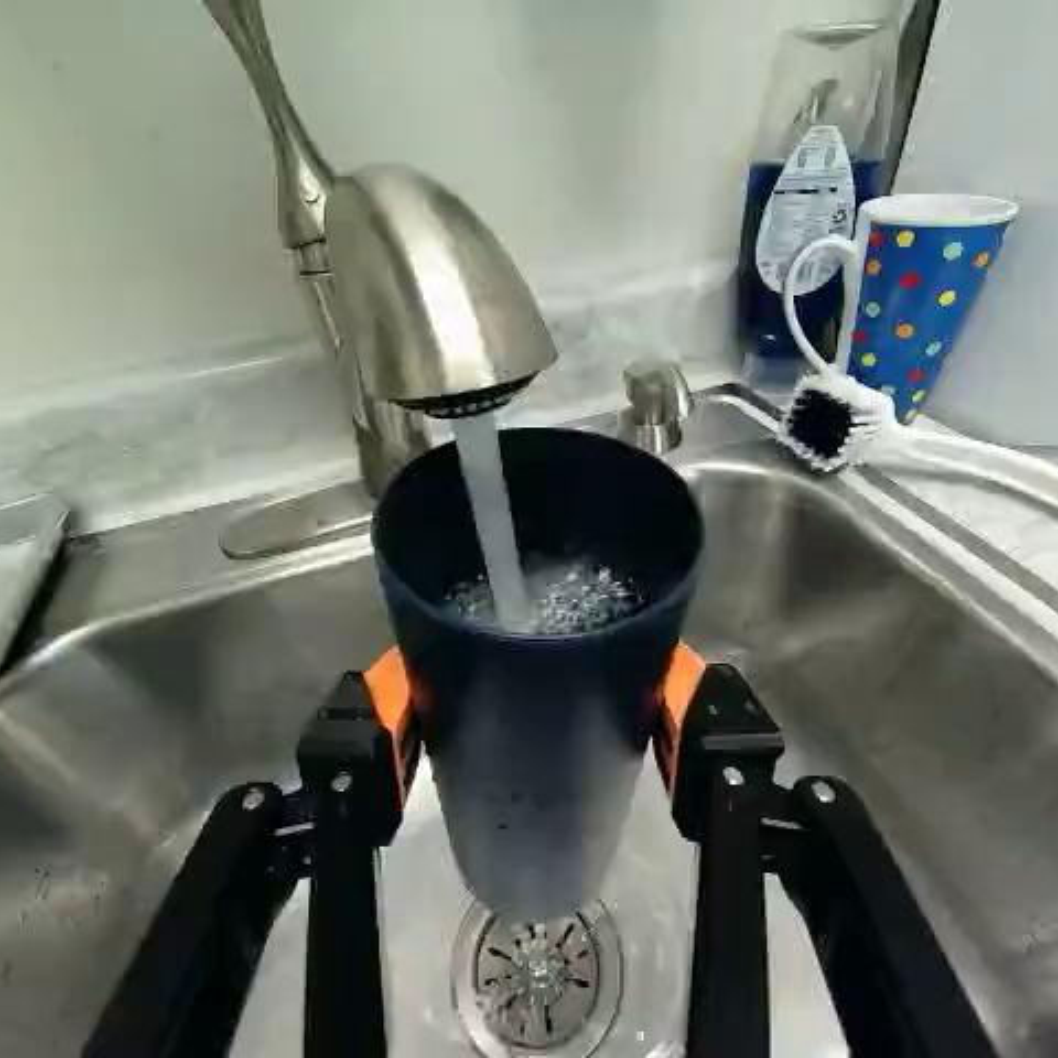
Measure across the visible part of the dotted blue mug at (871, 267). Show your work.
Real size ≈ 10.8 cm
Edges: (816, 240), (965, 315)
Apparent size = √((965 - 816)² + (315 - 240)²) = 167 px
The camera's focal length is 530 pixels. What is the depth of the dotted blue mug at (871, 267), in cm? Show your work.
Depth = focal length × real size / apparent size = 530 × 10.8 / 167 = 34.3 cm
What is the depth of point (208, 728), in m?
0.371
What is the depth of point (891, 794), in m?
0.347
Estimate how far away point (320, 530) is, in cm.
37.6
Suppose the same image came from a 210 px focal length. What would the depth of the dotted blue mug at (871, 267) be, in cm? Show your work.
Depth = focal length × real size / apparent size = 210 × 10.8 / 167 = 13.6 cm
